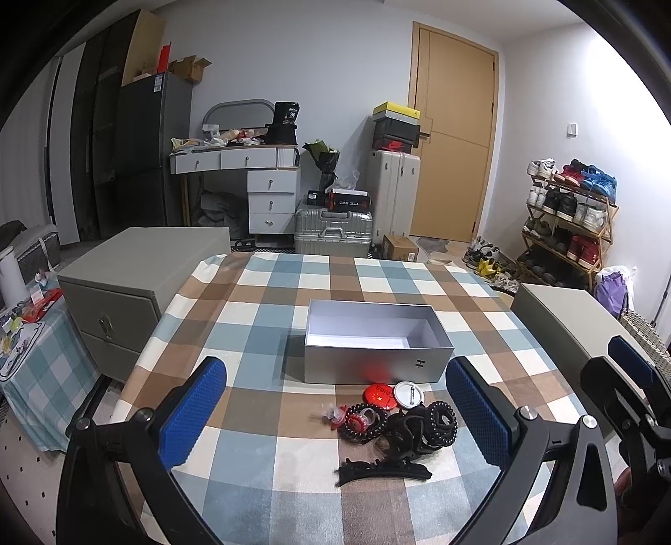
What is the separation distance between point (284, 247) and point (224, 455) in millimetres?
1670

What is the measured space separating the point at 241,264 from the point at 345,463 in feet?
1.566

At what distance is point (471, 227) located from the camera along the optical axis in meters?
2.304

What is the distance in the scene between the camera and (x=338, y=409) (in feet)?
0.838

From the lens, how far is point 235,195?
76.87 inches

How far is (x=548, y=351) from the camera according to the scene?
1.257 ft

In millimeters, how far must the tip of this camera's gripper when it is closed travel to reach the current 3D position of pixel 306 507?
169

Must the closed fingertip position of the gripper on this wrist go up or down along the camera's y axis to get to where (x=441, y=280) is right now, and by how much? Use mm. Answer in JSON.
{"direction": "up", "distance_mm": 49}

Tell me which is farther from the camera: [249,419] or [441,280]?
[441,280]

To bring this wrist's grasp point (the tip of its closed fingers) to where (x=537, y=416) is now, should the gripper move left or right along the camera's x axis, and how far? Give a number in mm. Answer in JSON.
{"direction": "right", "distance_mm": 67}

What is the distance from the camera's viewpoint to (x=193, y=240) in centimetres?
56.9

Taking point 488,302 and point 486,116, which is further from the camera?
point 486,116

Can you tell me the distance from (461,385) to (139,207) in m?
2.267

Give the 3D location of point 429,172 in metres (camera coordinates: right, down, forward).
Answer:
(0.837, -1.015, 2.042)

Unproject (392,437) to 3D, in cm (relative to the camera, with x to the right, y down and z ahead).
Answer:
(5.8, 15.4, 22.7)

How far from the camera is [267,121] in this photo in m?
1.697

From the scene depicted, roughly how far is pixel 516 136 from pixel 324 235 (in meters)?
1.976

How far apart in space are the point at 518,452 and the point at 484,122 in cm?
268.7

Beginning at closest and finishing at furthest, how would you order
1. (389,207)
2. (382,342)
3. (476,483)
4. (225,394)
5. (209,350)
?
(476,483) → (225,394) → (209,350) → (382,342) → (389,207)

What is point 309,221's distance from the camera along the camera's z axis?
1507 millimetres

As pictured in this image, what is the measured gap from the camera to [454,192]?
6.983 feet

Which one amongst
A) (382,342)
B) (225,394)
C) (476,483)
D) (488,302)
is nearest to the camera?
(476,483)

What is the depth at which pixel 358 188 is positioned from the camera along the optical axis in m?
2.028

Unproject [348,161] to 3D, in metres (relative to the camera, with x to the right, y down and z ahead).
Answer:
(0.106, -1.041, 1.965)

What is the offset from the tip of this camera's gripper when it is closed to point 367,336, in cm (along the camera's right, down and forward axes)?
(4.8, 4.1, 25.6)

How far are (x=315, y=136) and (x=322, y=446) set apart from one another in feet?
6.989
